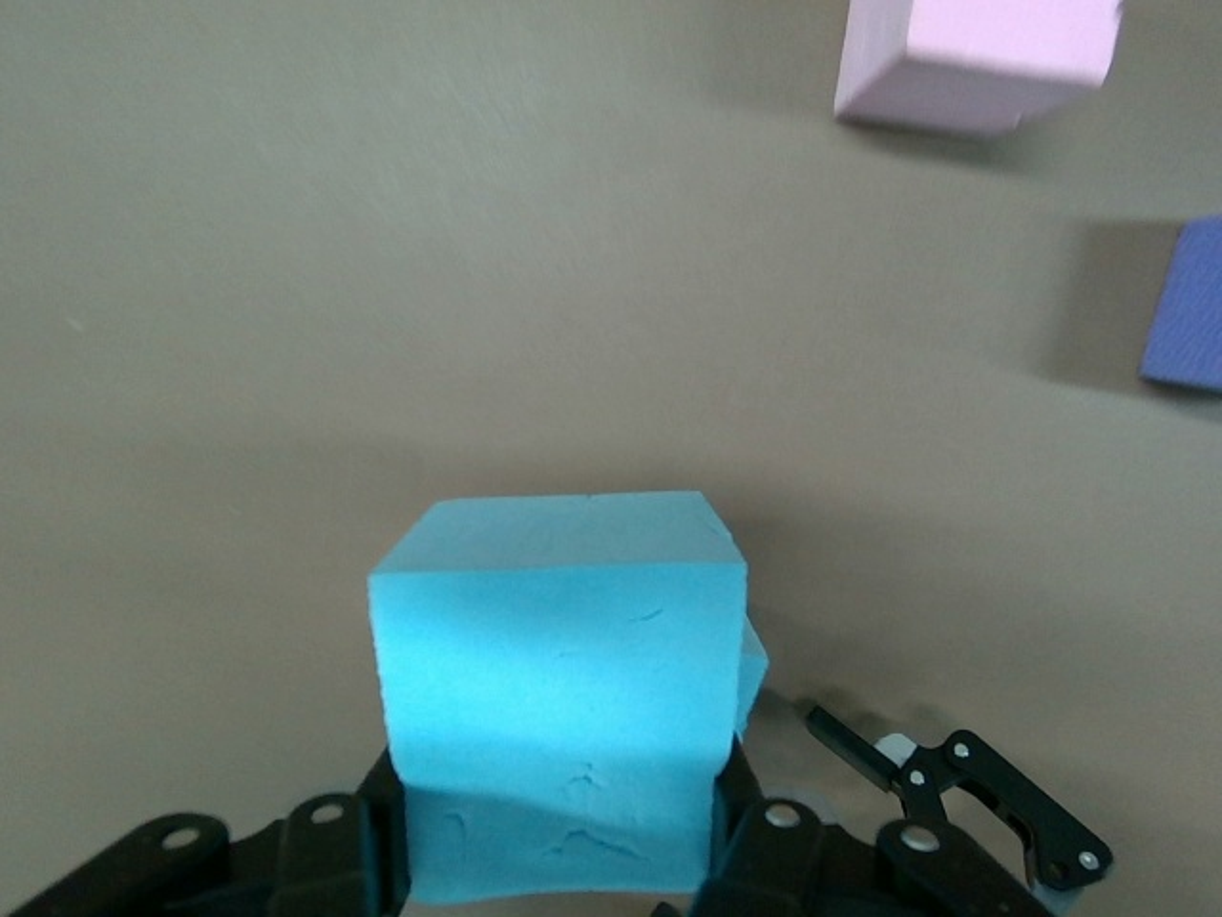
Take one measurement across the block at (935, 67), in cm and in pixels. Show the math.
Actual size: about 8.1 cm
Endpoints: (841, 67), (1108, 67)
Size in the image = 1108 - 841 = 267 px
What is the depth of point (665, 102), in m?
0.262
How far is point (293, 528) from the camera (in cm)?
29.2
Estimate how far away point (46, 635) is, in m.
0.299
